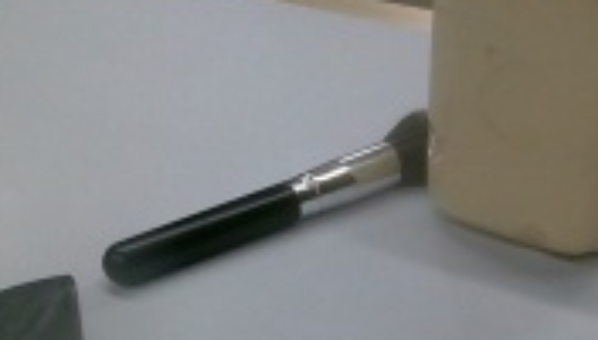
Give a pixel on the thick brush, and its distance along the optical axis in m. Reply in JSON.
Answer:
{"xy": [263, 212], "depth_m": 0.298}

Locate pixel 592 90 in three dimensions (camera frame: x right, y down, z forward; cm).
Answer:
(9.6, -2.6, 23.6)

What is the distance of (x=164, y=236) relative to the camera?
0.28 metres

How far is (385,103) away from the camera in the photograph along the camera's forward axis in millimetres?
408

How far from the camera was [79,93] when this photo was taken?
0.45 m

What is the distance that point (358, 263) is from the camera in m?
0.28

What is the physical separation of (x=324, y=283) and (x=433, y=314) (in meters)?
0.04

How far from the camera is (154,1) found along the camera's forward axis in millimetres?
587

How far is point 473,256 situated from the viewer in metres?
0.28

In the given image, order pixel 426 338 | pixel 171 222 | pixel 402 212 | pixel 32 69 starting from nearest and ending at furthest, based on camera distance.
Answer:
pixel 426 338, pixel 171 222, pixel 402 212, pixel 32 69

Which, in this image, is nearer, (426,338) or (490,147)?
(426,338)

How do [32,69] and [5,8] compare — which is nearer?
[32,69]

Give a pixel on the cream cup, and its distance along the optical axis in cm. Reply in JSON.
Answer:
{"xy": [562, 79], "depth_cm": 24.1}

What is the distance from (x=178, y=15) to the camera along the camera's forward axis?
0.56 m

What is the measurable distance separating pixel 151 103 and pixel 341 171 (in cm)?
15.2

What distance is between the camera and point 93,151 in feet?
1.25

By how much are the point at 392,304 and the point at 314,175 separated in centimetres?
7.3

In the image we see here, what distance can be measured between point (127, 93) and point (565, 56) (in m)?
0.27

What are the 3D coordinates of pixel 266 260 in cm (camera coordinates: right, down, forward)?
(-1.2, 3.6, 29.1)
